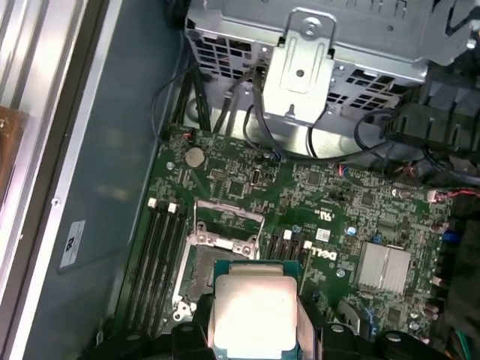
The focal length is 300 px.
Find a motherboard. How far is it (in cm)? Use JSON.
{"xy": [223, 200], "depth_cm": 30.6}
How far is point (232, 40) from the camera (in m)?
0.240
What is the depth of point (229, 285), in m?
0.154
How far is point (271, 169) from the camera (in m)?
0.307
